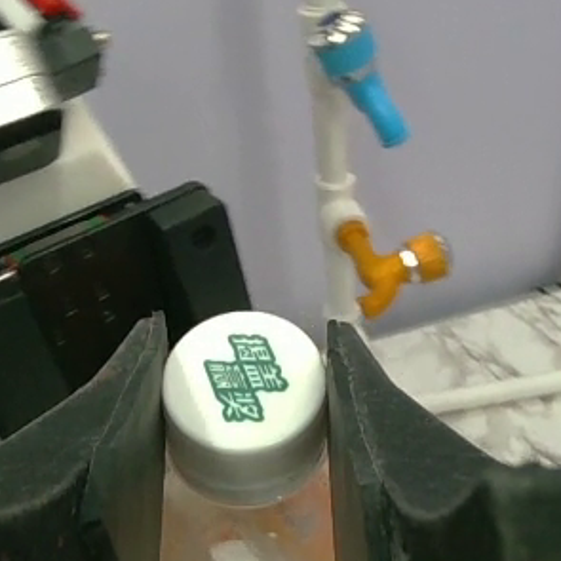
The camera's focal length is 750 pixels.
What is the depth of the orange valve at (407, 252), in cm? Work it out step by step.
True size ≈ 7.0 cm
Opposite edges: (357, 271), (443, 239)
Apparent size = √((443 - 357)² + (271 - 239)²) = 92 px
Distance from the camera = focal length × true size / apparent size = 750 × 7.0 / 92 = 57.1 cm
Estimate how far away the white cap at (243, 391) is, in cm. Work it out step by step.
True size ≈ 3.3 cm
Opposite edges: (243, 312), (243, 504)
Apparent size = 504 - 312 = 192 px
Distance from the camera = focal length × true size / apparent size = 750 × 3.3 / 192 = 12.9 cm
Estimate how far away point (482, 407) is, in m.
0.840
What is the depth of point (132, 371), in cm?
11.5
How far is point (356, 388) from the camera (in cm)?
10.5
